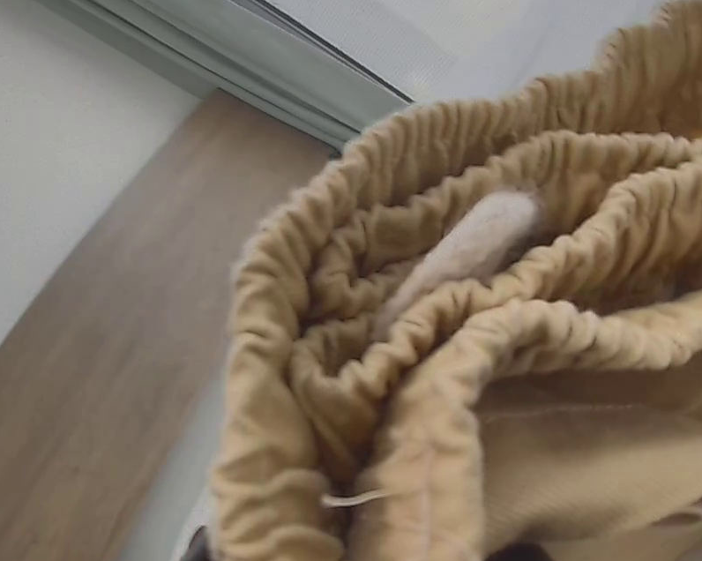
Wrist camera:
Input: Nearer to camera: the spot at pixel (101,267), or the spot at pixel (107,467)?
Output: spot at pixel (107,467)
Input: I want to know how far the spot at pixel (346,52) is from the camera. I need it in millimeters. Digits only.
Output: 1147
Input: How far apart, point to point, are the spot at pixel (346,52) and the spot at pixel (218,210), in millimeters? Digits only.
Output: 553
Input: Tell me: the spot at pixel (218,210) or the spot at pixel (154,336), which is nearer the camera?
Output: spot at pixel (154,336)
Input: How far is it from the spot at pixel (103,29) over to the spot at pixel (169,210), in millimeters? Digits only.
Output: 644
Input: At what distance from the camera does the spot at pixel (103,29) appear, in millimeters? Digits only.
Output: 1117
